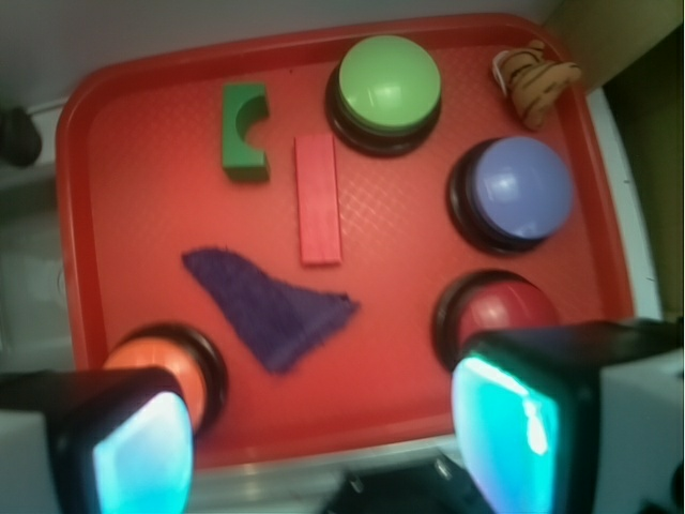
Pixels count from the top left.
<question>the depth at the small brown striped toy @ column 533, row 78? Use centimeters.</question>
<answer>24 cm</answer>
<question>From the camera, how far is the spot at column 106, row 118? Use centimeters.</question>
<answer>27 cm</answer>
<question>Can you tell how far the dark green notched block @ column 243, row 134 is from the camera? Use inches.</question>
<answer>10 in</answer>
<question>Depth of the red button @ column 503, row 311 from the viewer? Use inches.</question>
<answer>9 in</answer>
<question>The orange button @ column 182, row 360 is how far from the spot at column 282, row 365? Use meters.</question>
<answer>0.07 m</answer>
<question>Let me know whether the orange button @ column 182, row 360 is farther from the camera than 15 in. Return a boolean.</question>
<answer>false</answer>
